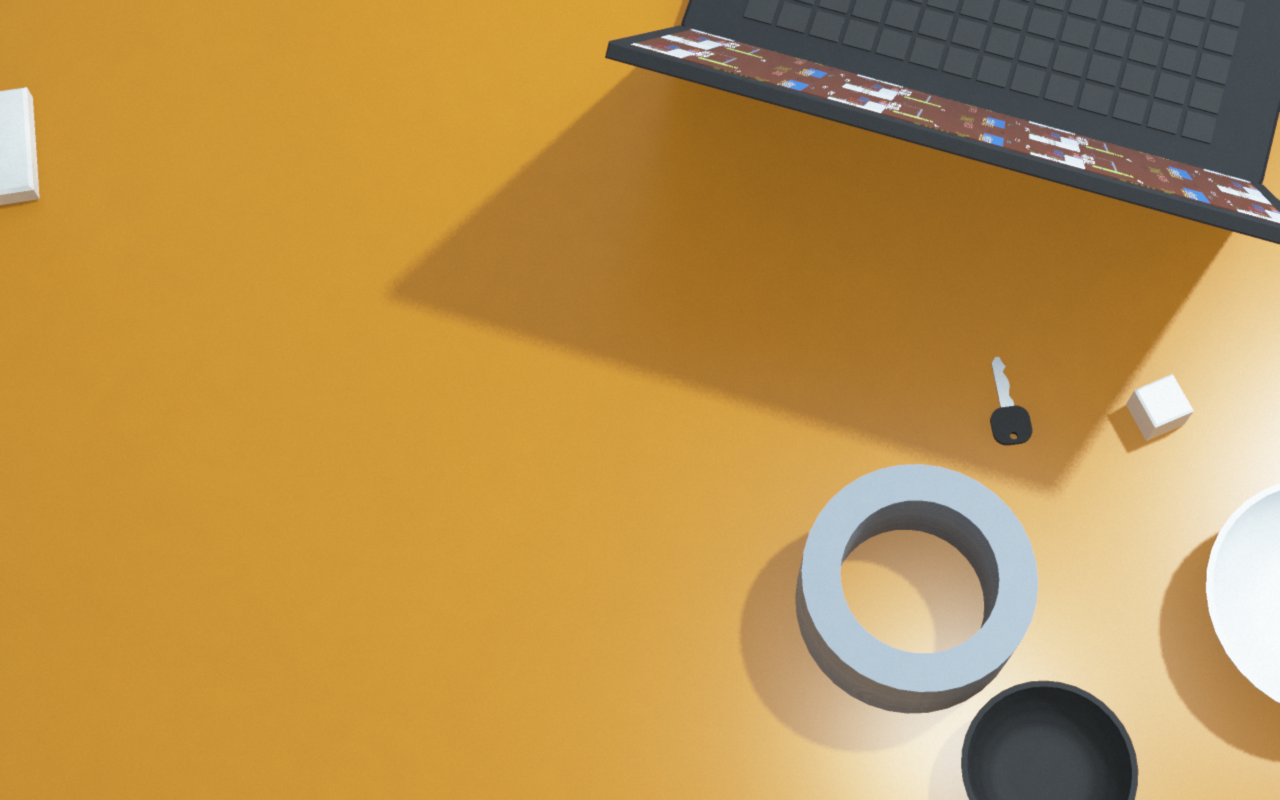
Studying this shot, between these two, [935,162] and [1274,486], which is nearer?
[1274,486]

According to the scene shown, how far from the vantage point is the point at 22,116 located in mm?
1094

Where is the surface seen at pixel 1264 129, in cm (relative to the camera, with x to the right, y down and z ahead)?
(33.8, -14.6, 108.8)

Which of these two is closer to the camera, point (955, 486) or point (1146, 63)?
point (955, 486)

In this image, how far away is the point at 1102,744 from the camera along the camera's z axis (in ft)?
3.184

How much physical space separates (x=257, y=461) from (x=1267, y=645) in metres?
0.517

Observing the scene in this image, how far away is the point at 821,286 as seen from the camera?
1.070 metres

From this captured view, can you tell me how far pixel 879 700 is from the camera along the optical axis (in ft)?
3.196

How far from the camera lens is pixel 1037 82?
3.605 feet

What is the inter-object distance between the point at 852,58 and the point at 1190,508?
0.304 metres

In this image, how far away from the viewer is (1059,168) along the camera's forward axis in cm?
89.7

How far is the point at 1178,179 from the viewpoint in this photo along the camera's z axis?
973 mm

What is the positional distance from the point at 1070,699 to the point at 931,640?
74mm

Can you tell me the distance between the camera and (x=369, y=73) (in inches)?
44.05

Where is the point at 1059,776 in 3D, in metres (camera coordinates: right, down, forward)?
(0.203, 0.182, 0.972)

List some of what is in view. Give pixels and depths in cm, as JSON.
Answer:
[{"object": "key", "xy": [1008, 412], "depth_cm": 104.1}]

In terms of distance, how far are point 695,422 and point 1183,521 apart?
253 millimetres
